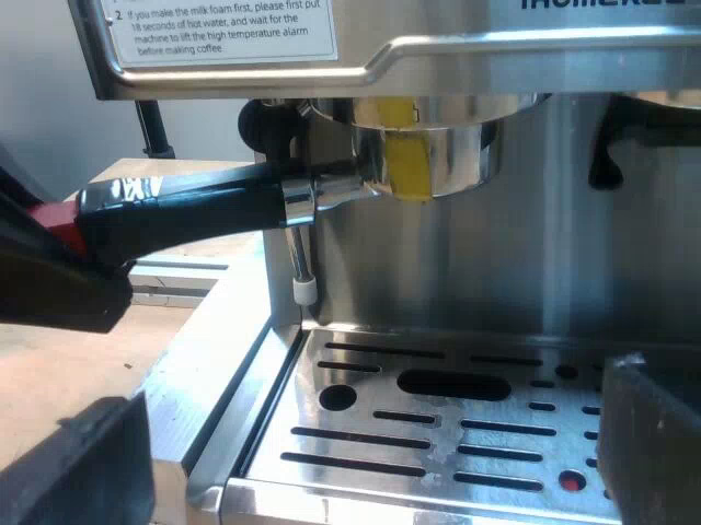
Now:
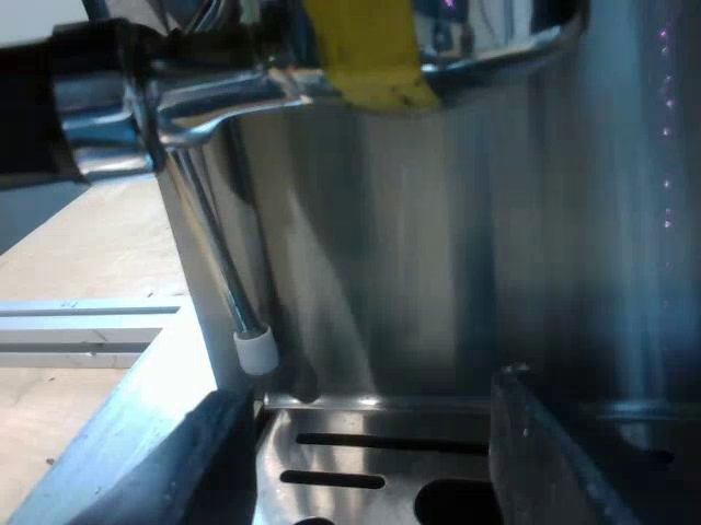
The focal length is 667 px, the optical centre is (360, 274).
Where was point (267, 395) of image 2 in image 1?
[304, 321]
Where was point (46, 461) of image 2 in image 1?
[124, 365]
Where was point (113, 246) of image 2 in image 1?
hidden
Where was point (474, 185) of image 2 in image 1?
[447, 204]
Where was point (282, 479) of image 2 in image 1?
[318, 365]
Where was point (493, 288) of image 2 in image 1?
[451, 263]
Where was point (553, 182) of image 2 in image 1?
[489, 206]
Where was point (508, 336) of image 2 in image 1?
[457, 292]
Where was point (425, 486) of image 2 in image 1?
[404, 372]
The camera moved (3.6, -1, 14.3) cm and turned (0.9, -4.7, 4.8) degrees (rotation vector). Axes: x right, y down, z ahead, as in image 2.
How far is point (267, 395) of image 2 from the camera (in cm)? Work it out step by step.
In image 1: (304, 321)
Lens distortion: small
Without the rotation = (304, 321) rotated by (-0.9, 4.7, -4.8) degrees = (363, 334)
Parallax in x = 363 − 267 = 96 px
Pixels from centre = 363 − 360 = 3 px
Depth = (focal length × move right − pixels from centre × move ahead) ÷ parallax = (667 × 3.6 − 3 × 14.3) ÷ 96 = (2401.2 − 42.9) ÷ 96 = 2358.3 ÷ 96 = 24.6 cm
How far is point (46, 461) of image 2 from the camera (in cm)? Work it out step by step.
In image 1: (124, 365)
Lens distortion: small
Without the rotation = (124, 365) rotated by (-0.9, 4.7, -4.8) degrees = (192, 390)
Parallax in x = 192 − 46 = 146 px
Pixels from centre = 192 − 360 = -168 px
Depth = (focal length × move right − pixels from centre × move ahead) ÷ parallax = (667 × 3.6 − (-168) × 14.3) ÷ 146 = (2401.2 − (-2402.4)) ÷ 146 = 4803.6 ÷ 146 = 32.9 cm
